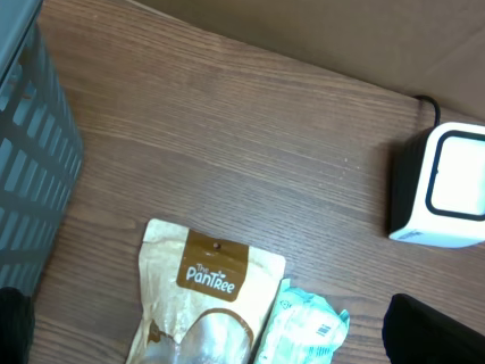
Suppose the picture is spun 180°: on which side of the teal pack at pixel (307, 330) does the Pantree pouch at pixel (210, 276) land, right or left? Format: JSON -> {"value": "right"}
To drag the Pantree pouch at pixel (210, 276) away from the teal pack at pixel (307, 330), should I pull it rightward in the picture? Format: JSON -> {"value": "no"}
